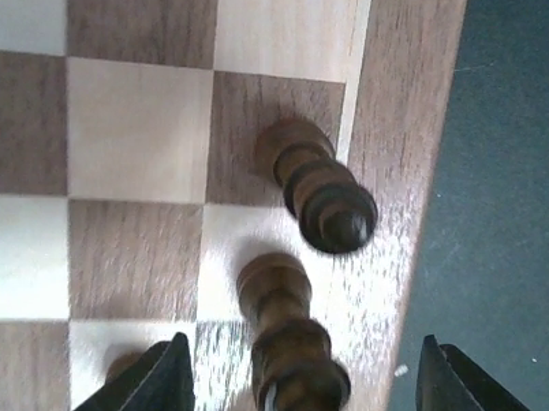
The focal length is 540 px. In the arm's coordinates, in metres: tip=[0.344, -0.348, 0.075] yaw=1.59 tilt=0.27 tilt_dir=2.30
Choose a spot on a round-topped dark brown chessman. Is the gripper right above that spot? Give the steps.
Round-topped dark brown chessman: pixel (333, 209)
Spot straight below the gripper: (307, 369)
Gap right in the picture ≈ 0.003 m
Gap up in the picture ≈ 0.033 m
Picture right, in the arm's axes = (cos(yaw), sin(yaw)) = (cos(1.59), sin(1.59)) = (-0.019, 1.000)
Picture up, in the arm's axes = (-sin(yaw), cos(yaw)) = (-1.000, -0.019)
Move = gap right · picture right + gap up · picture up = 0.003 · (-0.019, 1.000) + 0.033 · (-1.000, -0.019) = (-0.033, 0.002) m
Goal = tip + move = (0.344, -0.348) + (-0.033, 0.002) = (0.311, -0.346) m
Length of the move = √((-0.033)² + 0.002²) = 0.033 m
Lined up (within 0.02 m)? 0.033 ≥ 0.02, so no
